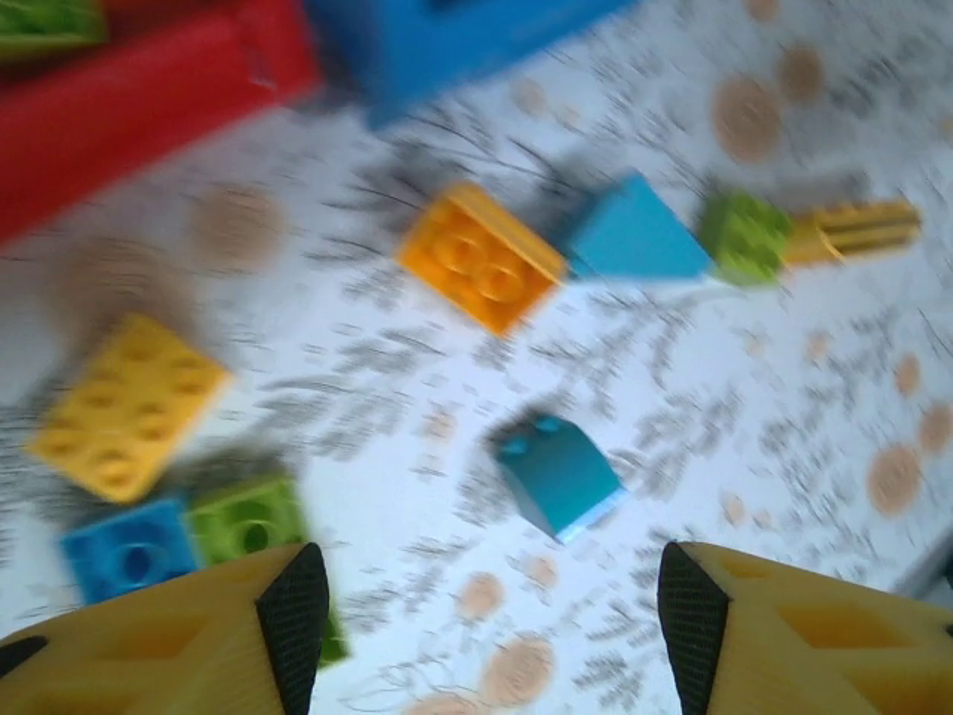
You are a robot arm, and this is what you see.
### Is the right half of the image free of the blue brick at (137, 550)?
yes

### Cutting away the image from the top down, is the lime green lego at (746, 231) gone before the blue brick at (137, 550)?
yes

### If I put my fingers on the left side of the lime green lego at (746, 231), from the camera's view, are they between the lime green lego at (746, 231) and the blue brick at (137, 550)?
yes

